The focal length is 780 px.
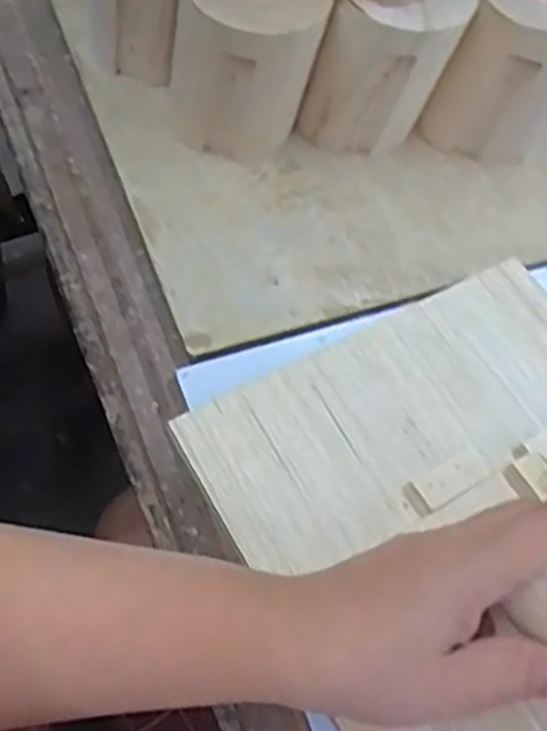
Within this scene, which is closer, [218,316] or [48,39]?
[218,316]

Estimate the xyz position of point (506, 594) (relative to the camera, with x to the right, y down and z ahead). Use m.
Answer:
(0.078, 0.079, 0.296)

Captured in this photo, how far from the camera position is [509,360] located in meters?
0.408

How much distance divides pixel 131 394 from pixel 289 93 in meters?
0.191

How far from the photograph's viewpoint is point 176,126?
456mm

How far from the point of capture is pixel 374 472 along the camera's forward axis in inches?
14.57

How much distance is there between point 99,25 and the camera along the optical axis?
1.511ft

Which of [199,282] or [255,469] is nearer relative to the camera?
[255,469]

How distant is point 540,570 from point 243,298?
20.3 centimetres

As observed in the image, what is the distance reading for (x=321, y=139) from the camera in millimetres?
476

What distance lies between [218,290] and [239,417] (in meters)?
0.088

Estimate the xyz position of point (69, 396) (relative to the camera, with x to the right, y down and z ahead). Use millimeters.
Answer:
(-268, 39, 984)

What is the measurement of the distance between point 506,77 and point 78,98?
0.830 feet

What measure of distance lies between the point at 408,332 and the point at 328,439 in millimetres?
74

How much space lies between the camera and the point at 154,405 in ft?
1.349

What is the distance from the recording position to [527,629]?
297mm

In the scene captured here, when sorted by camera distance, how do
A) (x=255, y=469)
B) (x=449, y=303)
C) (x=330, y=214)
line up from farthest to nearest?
(x=330, y=214) > (x=449, y=303) > (x=255, y=469)

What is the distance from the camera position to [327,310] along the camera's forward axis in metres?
0.436

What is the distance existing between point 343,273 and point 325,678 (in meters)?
0.232

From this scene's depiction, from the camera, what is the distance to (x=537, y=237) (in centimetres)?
48.6

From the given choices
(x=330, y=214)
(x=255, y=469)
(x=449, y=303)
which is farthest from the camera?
(x=330, y=214)

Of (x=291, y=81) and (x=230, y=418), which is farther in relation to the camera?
(x=291, y=81)

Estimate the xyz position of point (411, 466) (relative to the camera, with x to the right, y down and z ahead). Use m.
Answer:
(0.060, 0.045, 0.376)
